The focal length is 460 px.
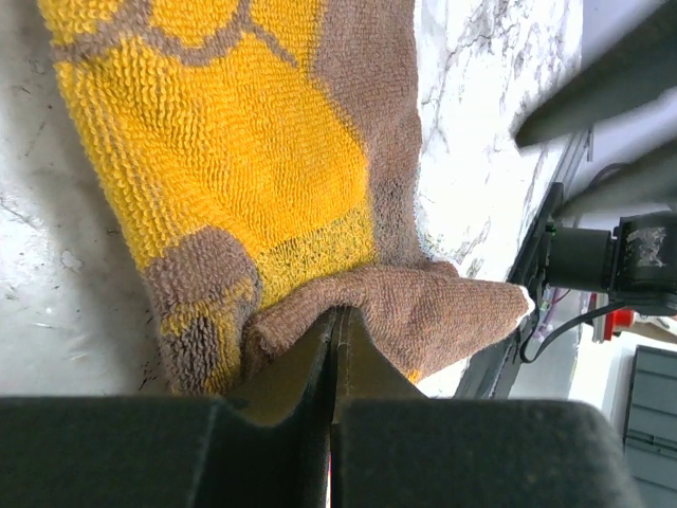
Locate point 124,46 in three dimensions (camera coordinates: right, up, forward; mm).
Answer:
(-35, 34, 77)

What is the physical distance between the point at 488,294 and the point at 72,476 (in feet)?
0.54

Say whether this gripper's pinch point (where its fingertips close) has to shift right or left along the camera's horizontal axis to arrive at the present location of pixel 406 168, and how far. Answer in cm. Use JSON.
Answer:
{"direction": "right", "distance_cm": 2.6}

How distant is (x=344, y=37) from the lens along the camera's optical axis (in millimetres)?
129

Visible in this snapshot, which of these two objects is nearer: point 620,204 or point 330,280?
point 620,204

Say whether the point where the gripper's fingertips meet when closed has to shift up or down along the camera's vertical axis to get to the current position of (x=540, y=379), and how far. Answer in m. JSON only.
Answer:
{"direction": "down", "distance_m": 0.139}

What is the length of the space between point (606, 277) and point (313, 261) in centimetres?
37.1

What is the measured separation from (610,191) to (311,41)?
0.08 metres

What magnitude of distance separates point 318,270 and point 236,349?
0.130ft

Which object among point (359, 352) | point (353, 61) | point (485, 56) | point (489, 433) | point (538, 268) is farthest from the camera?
point (538, 268)

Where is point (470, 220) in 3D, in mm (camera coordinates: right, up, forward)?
(83, 21, 286)

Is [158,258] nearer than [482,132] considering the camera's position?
Yes

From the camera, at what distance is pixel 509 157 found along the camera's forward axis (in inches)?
13.48

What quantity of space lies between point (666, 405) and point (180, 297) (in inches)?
93.11

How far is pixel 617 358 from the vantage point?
7.119 feet

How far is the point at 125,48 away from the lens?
77 mm

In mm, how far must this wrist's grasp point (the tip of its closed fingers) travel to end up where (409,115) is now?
77

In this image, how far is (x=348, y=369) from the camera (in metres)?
0.09

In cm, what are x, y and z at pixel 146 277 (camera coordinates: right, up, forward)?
(-3.6, -0.4, 8.7)

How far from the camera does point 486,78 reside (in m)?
0.28

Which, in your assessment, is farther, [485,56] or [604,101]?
[485,56]

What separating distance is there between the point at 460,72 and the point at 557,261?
258 millimetres

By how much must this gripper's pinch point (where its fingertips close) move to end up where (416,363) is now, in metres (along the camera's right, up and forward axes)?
(0.028, -0.018, 0.011)

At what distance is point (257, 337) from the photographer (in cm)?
11.0

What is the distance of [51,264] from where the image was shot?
0.09 meters

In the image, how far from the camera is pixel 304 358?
0.10m

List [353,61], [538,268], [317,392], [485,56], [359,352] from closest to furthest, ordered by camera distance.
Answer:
[317,392] → [359,352] → [353,61] → [485,56] → [538,268]
